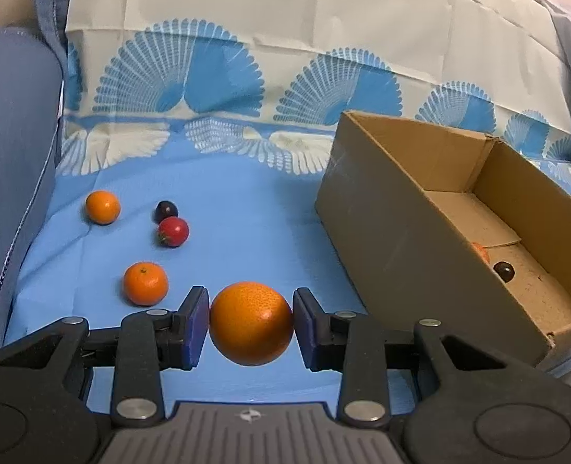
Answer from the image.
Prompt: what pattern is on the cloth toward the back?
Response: blue fan or shell shapes

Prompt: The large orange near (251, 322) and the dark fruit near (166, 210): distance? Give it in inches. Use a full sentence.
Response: Measured in 3D, the distance from the large orange near (251, 322) to the dark fruit near (166, 210) is 11.6 inches.

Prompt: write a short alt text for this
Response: Robot gripper with a round orange item beside an open cardboard box.

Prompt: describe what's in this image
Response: A black gripper is at an orange, round fruit-like object over a blue cloth, with more small round objects scattered nearby and an open cardboard box on the right.

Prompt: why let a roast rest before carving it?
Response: Resting helps the meat hold on to its juices when it's cut.

